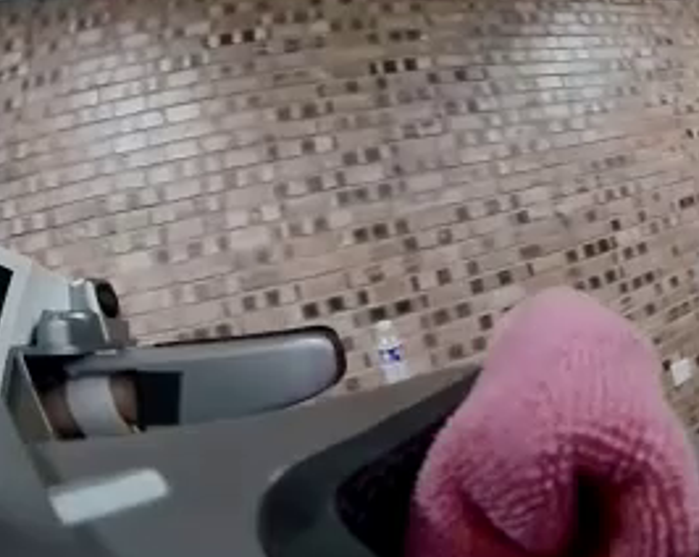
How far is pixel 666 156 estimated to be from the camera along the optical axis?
3.813 feet

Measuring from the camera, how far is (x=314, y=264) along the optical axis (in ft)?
4.014

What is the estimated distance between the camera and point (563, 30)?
3.833ft

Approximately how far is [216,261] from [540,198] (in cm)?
101.6

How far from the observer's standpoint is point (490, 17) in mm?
1180

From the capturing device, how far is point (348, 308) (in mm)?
1223

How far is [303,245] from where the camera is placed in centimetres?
122.2

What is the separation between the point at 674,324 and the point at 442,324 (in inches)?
36.11

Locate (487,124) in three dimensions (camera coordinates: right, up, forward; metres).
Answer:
(0.427, 0.505, 1.192)

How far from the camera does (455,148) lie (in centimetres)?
119.8

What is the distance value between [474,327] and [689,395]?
0.969m

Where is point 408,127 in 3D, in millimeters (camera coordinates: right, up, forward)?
(163, 470, 1203)

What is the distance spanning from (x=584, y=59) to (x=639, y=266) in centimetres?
86.3

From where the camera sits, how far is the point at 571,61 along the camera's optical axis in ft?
3.845

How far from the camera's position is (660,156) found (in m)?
1.165

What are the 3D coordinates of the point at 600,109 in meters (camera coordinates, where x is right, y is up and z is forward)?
(0.897, 0.625, 1.171)

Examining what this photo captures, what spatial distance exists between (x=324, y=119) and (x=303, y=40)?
28.7 cm

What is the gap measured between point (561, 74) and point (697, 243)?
3.011 ft
